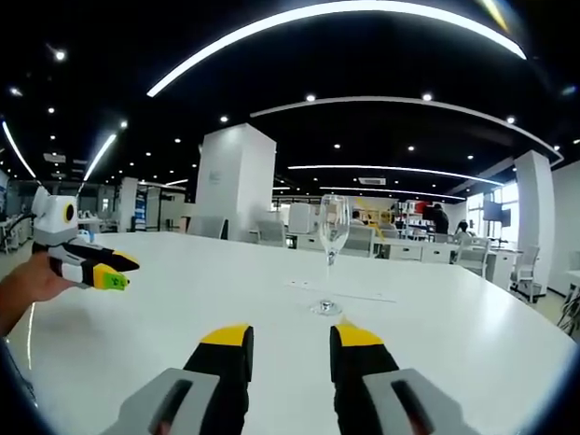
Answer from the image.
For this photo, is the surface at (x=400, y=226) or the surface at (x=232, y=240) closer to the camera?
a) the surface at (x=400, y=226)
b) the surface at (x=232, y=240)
b) the surface at (x=232, y=240)
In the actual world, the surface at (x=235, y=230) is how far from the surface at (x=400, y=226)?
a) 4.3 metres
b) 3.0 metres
a) 4.3 metres
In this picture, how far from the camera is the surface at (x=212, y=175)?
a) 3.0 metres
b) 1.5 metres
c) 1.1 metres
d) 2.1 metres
a) 3.0 metres
